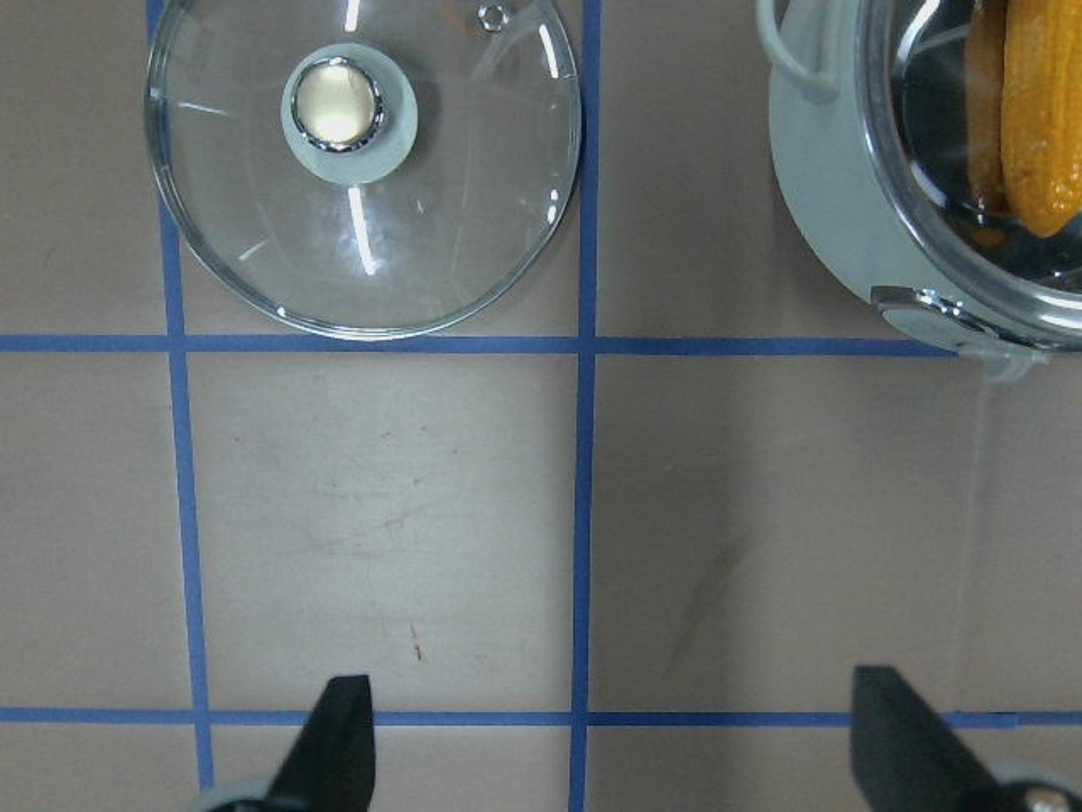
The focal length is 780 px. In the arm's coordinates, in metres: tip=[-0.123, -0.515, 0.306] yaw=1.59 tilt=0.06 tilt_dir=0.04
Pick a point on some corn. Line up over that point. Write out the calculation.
Corn: pixel (1042, 49)
Going straight down, the gripper lands at: (565, 421)
Offset right in the picture ≈ 0.220 m
Offset up in the picture ≈ 0.187 m
Picture right, in the arm's axes = (cos(yaw), sin(yaw)) = (cos(1.59), sin(1.59)) = (-0.019, 1.000)
Picture up, in the arm's axes = (-sin(yaw), cos(yaw)) = (-1.000, -0.019)
Move = offset right × picture right + offset up × picture up = 0.220 × (-0.019, 1.000) + 0.187 × (-1.000, -0.019) = (-0.191, 0.216) m
Target = tip + move = (-0.123, -0.515) + (-0.191, 0.216) = (-0.314, -0.299) m
Length of the move = √((-0.191)² + 0.216²) = 0.288 m
Lined up already (within 0.02 m)? 0.288 ≥ 0.02, so no
